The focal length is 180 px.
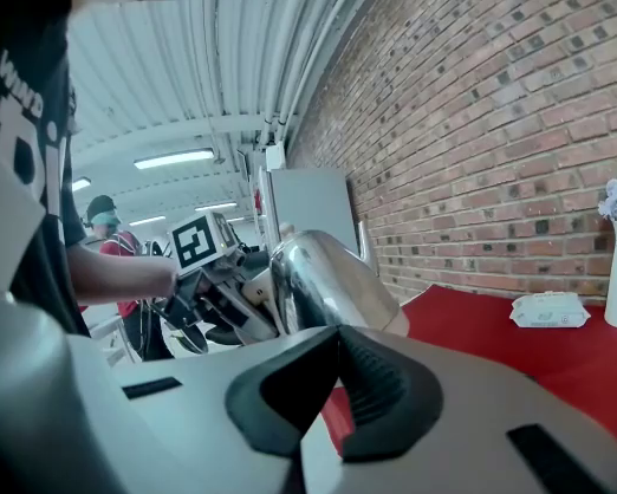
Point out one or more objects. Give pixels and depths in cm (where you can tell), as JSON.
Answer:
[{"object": "person", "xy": [102, 214]}, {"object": "wipes pack", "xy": [550, 310]}, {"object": "brick wall", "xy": [526, 95]}, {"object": "kettle", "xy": [317, 279], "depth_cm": 19.4}, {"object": "red table", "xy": [513, 348]}, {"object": "forearm", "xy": [123, 274]}]

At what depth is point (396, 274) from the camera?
3.026 feet

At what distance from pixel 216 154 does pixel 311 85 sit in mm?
1717

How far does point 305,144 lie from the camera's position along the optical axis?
197.2cm

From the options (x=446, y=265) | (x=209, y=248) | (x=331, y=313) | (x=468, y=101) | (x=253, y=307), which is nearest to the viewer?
(x=331, y=313)

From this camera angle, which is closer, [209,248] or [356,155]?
[209,248]

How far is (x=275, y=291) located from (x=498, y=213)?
671 millimetres

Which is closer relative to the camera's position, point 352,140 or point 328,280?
point 328,280

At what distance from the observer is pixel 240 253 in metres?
0.266

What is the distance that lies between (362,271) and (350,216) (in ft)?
3.249

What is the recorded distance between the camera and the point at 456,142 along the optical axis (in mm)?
444

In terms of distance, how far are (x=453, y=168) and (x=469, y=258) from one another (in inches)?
13.63

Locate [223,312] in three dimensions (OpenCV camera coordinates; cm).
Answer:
(-10.8, 8.2, 21.4)

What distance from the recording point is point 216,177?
3715 millimetres

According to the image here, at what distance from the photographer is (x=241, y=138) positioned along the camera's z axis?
8.681ft

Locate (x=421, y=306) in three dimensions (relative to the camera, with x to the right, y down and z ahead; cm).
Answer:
(40.0, 22.2, 54.9)

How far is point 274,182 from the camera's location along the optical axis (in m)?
1.018

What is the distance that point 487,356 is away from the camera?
9.17 inches
